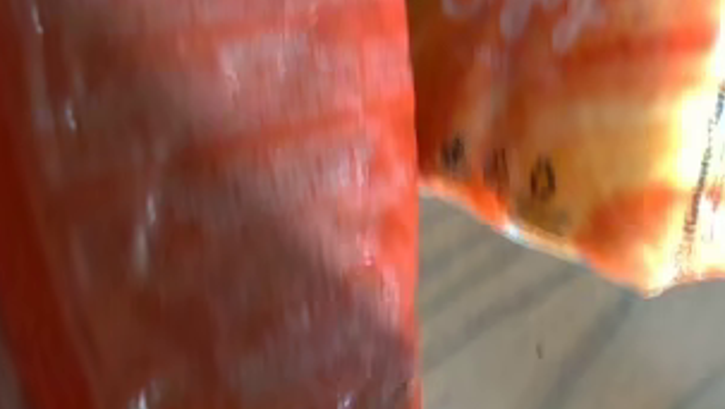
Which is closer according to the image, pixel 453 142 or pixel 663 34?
pixel 663 34

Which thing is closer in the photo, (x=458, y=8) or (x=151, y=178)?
(x=151, y=178)

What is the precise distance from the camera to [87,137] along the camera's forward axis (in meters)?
0.077

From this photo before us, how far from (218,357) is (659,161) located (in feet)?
0.176

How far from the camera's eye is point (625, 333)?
18.4 cm

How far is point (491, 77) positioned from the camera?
0.339 ft

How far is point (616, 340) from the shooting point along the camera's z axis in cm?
18.2

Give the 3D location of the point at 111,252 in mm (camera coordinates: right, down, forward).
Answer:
(-25, 5, 81)

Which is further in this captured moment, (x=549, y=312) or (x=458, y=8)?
(x=549, y=312)

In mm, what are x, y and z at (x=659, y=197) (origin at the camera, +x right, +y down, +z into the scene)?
(34, -1, 87)

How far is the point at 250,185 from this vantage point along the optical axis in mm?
83

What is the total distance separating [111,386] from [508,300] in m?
0.090

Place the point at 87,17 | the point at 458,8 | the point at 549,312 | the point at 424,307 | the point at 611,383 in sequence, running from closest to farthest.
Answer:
the point at 87,17
the point at 458,8
the point at 424,307
the point at 549,312
the point at 611,383

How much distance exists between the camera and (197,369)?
0.281 feet

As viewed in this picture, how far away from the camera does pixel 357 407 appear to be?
9.4cm

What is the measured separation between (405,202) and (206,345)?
0.029 meters

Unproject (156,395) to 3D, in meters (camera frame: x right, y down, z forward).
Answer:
(-0.022, 0.020, 0.085)

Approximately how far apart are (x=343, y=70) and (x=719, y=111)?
0.140 ft

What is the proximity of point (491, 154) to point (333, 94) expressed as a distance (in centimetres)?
2.7

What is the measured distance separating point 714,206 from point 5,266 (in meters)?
0.078

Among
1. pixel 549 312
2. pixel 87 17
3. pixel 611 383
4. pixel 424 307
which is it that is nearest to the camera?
pixel 87 17

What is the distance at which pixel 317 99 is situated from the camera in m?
0.086

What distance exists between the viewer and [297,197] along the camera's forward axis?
8.6 cm
